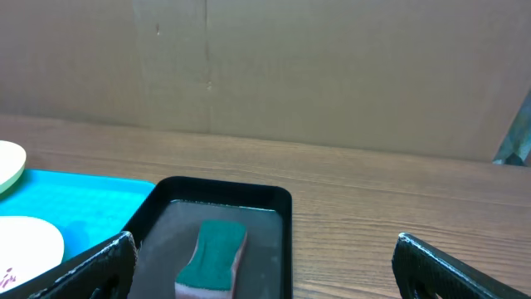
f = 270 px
The depth of the sponge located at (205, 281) is 251mm.
In the wrist camera view, aligning the jaws with the sponge takes a move of 55mm left and 146mm down.
The arm's lateral step to align the jaws with the black tray located at (185, 191) is 115mm left.
The left/right displacement of the turquoise tray located at (87, 203) relative to the tool tip is 252mm left.
